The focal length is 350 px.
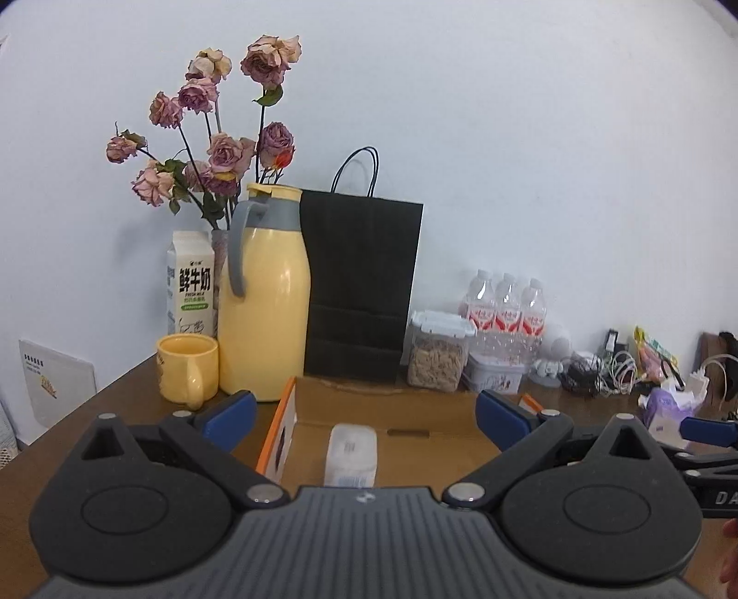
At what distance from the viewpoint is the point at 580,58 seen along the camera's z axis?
0.60 metres

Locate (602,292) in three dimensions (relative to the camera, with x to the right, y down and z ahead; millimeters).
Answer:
(595, -40, 724)

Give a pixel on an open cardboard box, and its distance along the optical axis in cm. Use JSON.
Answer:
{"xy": [406, 410], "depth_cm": 44.6}

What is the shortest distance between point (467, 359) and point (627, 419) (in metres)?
0.60

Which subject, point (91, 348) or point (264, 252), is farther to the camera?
point (91, 348)

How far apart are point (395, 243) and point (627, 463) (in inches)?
21.54

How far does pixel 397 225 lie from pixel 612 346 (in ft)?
2.08

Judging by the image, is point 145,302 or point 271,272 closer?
point 271,272

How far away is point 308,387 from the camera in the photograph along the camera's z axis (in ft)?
1.41

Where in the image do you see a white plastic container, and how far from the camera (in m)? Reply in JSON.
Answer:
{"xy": [351, 454], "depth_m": 0.269}

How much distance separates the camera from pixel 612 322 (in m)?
0.74

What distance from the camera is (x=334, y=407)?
43.9 cm

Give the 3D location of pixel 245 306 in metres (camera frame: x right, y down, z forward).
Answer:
(-0.166, -0.002, 0.452)

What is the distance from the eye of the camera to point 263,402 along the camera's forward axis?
1.577ft

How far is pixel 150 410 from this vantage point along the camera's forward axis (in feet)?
1.28

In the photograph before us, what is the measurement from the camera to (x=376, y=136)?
65.3 cm

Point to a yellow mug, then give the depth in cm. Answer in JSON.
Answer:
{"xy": [187, 371], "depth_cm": 39.9}

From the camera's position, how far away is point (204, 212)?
0.55 m

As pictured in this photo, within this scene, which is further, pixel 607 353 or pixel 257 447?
pixel 607 353

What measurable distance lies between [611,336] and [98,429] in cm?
95.6
